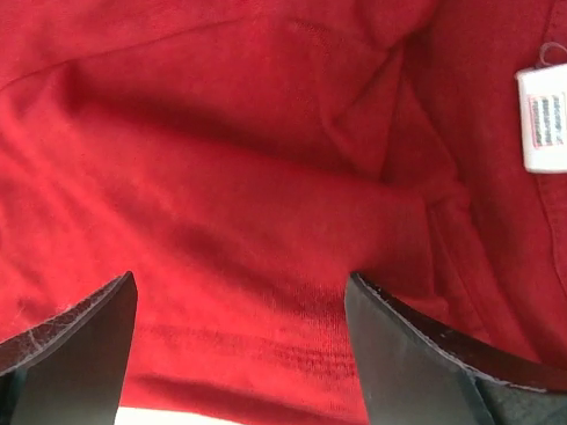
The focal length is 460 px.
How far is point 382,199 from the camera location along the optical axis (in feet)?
0.447

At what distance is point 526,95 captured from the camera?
4.58 inches

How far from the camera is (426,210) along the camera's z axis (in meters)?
0.137

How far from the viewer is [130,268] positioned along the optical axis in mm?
180

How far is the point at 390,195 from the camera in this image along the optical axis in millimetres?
136

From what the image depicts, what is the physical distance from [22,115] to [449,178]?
0.151 meters

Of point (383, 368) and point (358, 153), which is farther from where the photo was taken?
point (358, 153)

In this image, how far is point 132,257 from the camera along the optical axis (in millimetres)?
176

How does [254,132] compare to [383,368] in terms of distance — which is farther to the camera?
[254,132]

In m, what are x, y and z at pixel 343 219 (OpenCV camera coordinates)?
(0.018, 0.002, 0.140)

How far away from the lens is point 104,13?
0.142 metres

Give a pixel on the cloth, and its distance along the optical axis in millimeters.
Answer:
(225,153), 145 millimeters

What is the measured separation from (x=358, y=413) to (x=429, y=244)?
0.244 feet

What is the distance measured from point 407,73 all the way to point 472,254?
5.5 cm

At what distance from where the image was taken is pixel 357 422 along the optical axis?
0.173 metres

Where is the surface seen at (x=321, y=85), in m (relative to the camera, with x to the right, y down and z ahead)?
(0.011, -0.036, 0.131)

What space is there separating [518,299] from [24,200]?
0.610 ft

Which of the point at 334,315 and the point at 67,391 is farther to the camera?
the point at 334,315
